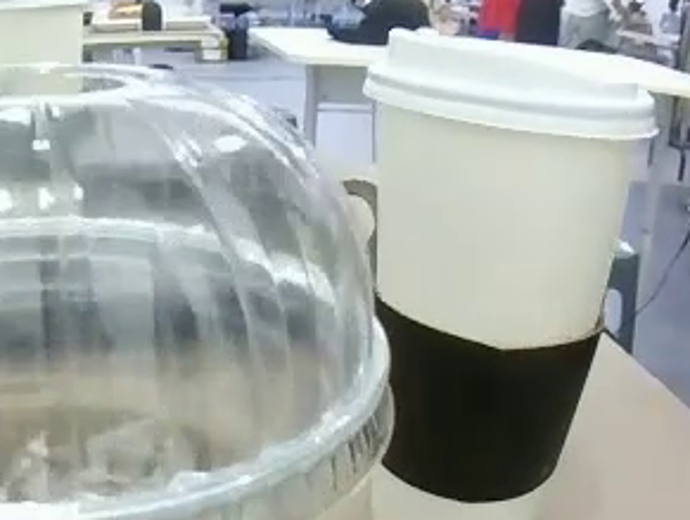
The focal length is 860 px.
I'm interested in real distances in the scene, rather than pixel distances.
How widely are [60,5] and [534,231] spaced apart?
0.415 meters

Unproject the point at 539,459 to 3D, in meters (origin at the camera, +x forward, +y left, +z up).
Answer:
(0.274, -0.065, -0.063)

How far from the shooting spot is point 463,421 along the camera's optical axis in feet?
0.861

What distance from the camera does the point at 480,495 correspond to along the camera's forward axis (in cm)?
27.3

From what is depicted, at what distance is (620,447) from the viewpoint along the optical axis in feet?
1.213

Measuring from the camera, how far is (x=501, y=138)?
22.5 centimetres

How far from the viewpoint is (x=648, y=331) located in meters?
2.800

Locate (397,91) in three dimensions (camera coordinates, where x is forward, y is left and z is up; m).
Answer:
(0.240, -0.015, 0.047)

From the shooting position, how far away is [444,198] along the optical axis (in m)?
0.241

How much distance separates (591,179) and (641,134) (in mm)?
20

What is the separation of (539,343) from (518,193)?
0.047 meters

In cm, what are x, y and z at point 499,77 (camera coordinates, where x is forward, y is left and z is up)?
(23.2, -4.3, 5.1)

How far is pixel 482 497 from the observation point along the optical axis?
0.897 ft

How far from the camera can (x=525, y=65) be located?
0.234 meters

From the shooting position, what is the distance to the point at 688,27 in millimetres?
4741
